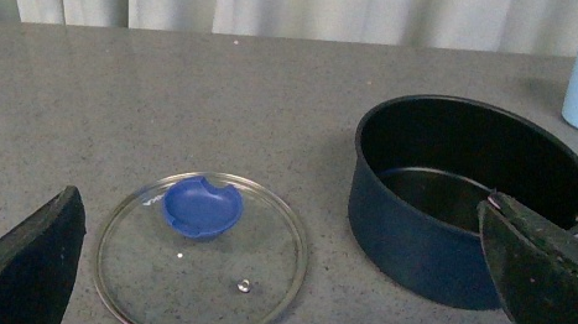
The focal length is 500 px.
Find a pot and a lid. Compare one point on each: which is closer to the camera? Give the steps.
Pot: pixel (467, 197), depth ≈ 44.9 cm
Lid: pixel (203, 255), depth ≈ 38.9 cm
Compare the depths: 38.9 < 44.9
Closer: lid
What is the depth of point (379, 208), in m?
0.35
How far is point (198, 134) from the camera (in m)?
0.53
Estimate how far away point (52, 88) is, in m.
0.61
